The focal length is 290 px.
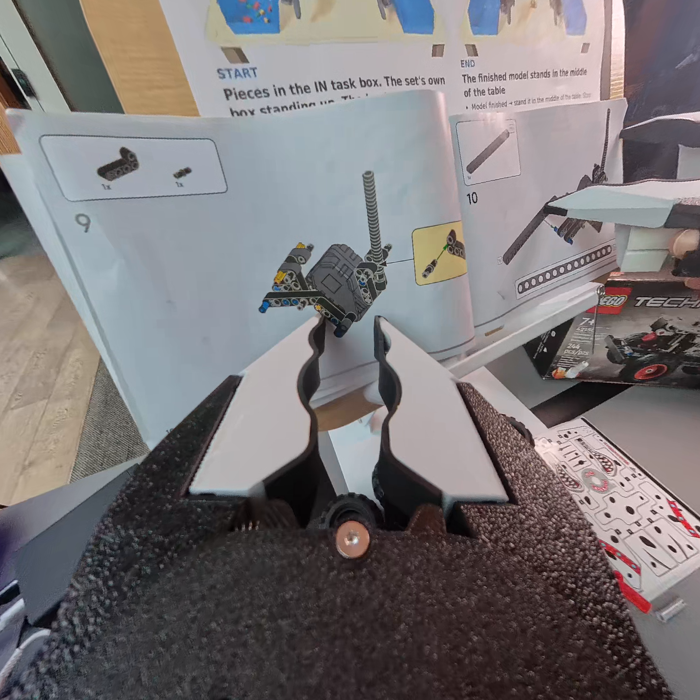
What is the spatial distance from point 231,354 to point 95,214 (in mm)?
72

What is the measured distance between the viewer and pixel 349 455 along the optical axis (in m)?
0.313

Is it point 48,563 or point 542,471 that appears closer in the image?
point 542,471

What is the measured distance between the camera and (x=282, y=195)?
132 mm

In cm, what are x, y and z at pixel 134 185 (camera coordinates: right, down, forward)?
(-8.3, -6.4, 11.4)

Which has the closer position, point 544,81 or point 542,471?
point 542,471

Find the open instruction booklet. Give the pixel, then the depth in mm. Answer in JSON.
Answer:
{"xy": [227, 265], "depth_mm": 128}

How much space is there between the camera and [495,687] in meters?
0.037

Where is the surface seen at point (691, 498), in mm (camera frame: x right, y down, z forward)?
(310, 134, 266)

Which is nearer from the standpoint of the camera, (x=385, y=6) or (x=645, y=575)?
(x=385, y=6)

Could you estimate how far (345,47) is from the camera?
14.0cm

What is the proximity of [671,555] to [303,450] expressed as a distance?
34.6cm

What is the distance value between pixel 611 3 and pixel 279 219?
260 mm

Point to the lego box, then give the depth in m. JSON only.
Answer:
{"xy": [625, 341], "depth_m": 0.319}

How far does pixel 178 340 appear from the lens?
0.127 m

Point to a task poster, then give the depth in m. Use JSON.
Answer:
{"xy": [341, 76], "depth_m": 0.142}

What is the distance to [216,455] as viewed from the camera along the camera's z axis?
2.77 inches

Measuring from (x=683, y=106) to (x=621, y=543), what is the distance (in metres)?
0.545

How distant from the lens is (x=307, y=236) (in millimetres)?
137

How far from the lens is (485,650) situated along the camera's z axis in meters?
0.040

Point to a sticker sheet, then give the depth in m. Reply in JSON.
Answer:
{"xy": [625, 511], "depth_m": 0.261}
